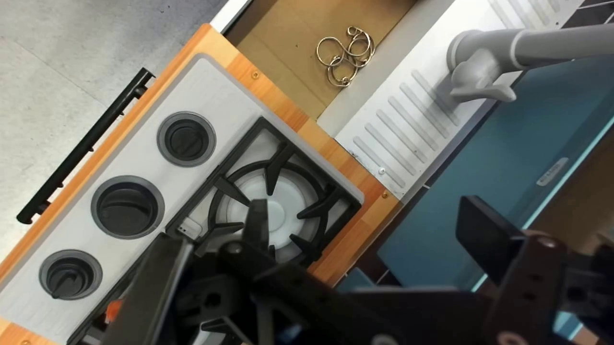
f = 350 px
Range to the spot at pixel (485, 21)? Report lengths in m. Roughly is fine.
About 0.36 metres.
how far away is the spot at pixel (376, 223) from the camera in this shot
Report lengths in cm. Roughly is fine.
About 39 centimetres.
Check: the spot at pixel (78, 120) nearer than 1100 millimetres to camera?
Yes.
